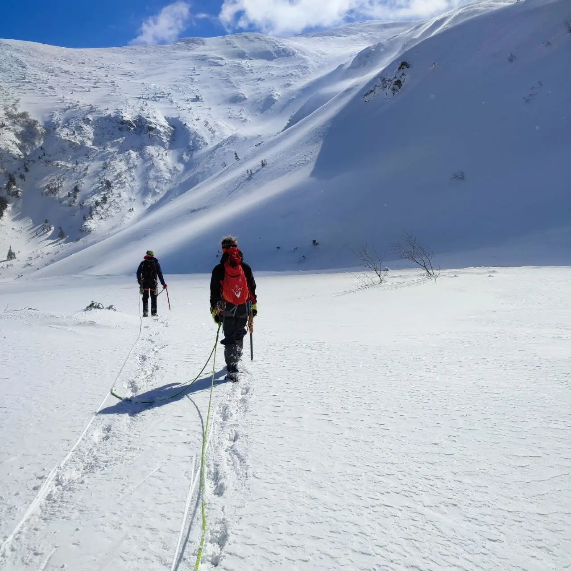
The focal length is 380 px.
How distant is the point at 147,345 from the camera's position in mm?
6371

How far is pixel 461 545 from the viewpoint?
6.31ft

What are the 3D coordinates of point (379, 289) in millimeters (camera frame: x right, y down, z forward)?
(2993, 120, 11961)

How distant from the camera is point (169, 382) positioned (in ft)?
15.2

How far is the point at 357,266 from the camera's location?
70.8ft

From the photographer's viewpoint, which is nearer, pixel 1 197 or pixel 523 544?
pixel 523 544

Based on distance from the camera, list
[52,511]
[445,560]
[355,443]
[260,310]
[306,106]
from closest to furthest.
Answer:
[445,560]
[52,511]
[355,443]
[260,310]
[306,106]

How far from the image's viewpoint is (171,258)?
29.8 metres

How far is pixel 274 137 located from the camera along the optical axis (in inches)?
1908

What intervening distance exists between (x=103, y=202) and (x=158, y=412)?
6889cm

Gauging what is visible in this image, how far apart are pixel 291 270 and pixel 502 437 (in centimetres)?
2225

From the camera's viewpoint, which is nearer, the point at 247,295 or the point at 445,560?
the point at 445,560

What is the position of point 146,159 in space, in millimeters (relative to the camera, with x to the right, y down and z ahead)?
(-25821, -23417, 70062)

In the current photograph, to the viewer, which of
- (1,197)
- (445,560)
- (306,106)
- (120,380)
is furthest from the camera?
(1,197)

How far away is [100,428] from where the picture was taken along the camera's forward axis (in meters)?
3.39

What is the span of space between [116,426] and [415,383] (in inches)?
117

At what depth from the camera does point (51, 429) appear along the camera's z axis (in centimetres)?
333

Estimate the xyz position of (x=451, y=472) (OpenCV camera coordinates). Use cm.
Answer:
(109, 123, 247)

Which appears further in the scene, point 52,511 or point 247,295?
point 247,295

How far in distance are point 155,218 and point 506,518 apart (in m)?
44.6

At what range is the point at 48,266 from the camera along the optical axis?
139 ft

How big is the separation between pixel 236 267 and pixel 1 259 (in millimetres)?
69536

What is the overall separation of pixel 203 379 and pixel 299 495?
8.54ft
